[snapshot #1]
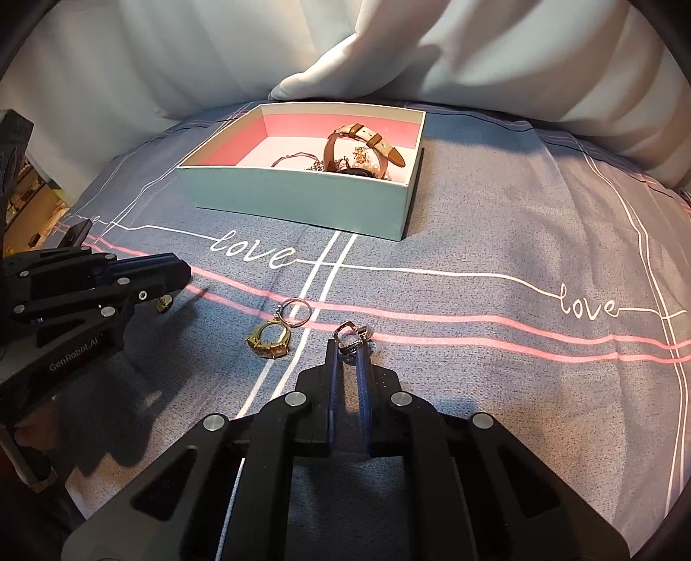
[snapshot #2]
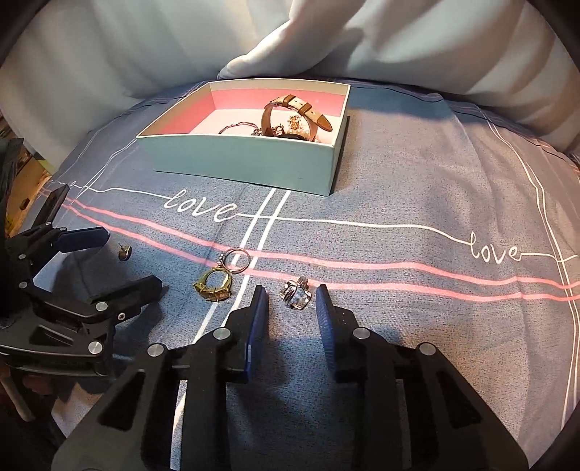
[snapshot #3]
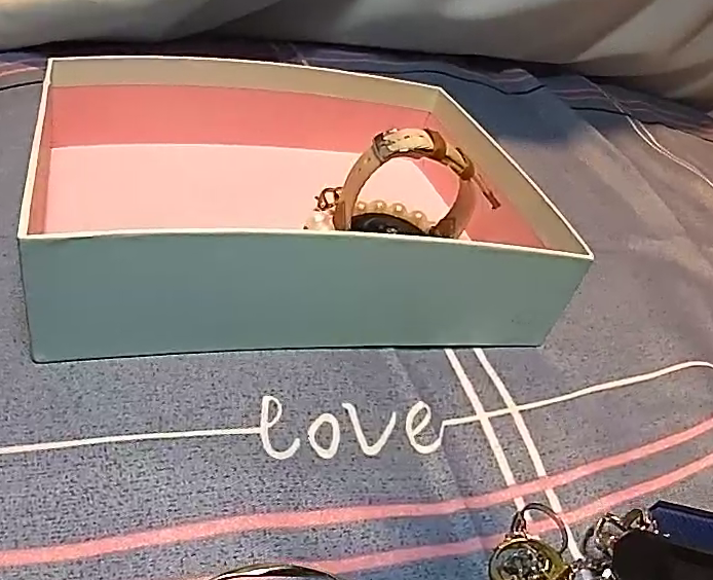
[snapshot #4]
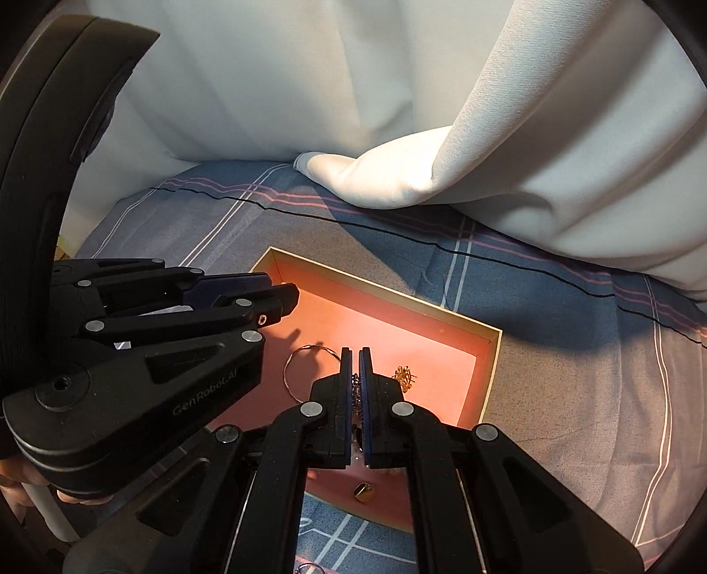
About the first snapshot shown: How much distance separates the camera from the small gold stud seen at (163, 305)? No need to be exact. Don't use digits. Six inches.
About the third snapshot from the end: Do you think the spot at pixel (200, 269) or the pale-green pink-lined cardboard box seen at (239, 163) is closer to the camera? The spot at pixel (200, 269).
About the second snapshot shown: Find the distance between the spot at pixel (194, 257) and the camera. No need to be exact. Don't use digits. Six inches.
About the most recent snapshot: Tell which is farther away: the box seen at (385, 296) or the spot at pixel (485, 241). The spot at pixel (485, 241).
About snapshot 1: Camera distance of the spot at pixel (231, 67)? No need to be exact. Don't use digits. Fourteen inches.
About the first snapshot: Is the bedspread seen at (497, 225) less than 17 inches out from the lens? Yes.
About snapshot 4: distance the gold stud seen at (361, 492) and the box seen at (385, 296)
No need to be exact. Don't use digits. Six inches.
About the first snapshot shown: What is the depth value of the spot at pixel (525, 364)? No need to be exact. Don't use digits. Four inches.
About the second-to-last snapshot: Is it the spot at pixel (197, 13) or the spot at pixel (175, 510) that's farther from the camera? The spot at pixel (197, 13).
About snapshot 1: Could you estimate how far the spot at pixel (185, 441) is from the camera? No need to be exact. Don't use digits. Two inches.
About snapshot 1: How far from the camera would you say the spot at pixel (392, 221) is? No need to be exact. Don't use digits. Seven inches.
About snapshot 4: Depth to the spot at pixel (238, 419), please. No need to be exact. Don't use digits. Seven inches.
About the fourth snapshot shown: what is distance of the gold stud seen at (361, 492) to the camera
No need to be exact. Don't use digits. Six inches.
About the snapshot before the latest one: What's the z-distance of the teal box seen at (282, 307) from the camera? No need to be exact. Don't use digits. Eight inches.
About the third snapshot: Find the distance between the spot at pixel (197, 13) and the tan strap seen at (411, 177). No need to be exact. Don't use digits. Seven inches.
